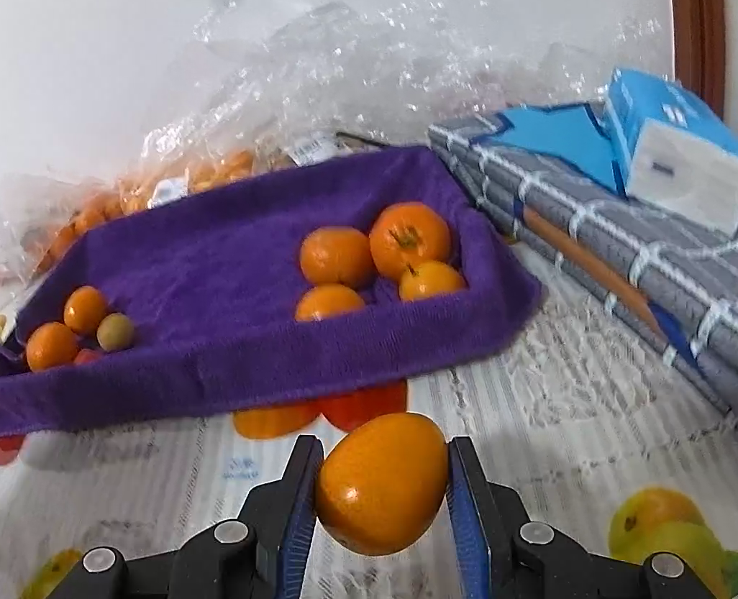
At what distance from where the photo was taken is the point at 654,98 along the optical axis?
0.775ft

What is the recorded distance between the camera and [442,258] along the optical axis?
8.61 inches

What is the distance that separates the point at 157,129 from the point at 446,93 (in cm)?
33.4

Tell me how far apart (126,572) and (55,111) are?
613mm

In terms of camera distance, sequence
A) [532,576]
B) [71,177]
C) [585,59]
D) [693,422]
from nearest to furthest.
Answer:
[532,576] → [693,422] → [585,59] → [71,177]

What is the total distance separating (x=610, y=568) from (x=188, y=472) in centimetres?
17.4

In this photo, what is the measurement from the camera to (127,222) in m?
0.360

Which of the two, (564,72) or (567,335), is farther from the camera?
(564,72)

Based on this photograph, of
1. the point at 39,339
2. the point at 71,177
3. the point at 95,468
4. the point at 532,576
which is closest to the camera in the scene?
the point at 532,576

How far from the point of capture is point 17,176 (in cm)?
35.5

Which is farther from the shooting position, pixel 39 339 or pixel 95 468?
pixel 39 339

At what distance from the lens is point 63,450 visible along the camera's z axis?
0.200 m

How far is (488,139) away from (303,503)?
0.268 metres

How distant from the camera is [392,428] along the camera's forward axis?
108 millimetres

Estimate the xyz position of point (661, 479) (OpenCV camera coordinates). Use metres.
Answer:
(0.110, 0.066, 0.129)

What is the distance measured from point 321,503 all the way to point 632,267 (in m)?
0.164

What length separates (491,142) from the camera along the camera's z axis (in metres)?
0.280

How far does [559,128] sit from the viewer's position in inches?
12.38

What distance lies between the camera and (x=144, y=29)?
40.4cm

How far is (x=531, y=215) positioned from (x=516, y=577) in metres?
0.213

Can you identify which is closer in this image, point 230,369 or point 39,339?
point 230,369

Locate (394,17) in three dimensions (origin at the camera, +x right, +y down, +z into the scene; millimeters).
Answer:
(25, -316, 422)

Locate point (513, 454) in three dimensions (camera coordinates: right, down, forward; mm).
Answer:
(55, 59, 156)
